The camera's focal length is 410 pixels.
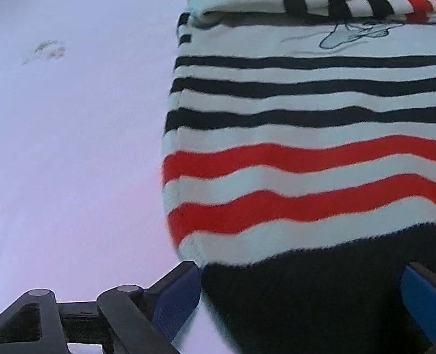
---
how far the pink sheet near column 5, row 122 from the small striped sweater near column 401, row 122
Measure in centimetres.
About 26.8 centimeters

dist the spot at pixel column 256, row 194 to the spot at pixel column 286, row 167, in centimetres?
About 2.4 centimeters

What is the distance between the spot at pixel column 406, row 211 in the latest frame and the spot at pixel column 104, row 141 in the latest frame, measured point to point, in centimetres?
About 17.3 centimeters

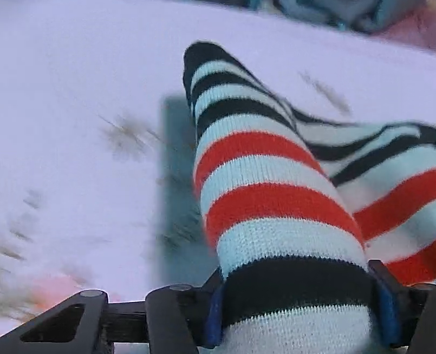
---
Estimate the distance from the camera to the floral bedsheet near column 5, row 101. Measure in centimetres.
About 28.7 centimeters

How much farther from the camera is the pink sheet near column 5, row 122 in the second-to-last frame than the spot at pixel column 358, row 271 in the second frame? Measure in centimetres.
14.1 centimeters

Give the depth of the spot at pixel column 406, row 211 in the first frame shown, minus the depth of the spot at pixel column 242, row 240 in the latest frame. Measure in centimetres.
4.8 centimeters

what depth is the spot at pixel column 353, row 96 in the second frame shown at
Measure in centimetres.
About 38.6 centimeters

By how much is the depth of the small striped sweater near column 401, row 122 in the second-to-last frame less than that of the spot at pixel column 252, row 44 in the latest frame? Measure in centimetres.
18.6 centimeters

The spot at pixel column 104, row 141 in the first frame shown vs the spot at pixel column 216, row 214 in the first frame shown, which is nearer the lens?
The spot at pixel column 216, row 214 in the first frame shown

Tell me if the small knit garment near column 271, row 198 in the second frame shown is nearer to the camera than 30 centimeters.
Yes

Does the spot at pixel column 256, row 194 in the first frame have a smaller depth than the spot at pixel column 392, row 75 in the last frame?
Yes

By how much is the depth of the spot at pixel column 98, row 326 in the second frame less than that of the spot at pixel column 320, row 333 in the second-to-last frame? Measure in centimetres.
6.0 centimeters

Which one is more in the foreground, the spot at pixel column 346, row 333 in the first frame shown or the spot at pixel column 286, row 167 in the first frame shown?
The spot at pixel column 346, row 333 in the first frame shown

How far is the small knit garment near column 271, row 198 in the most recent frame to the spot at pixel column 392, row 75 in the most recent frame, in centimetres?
About 37.1 centimeters

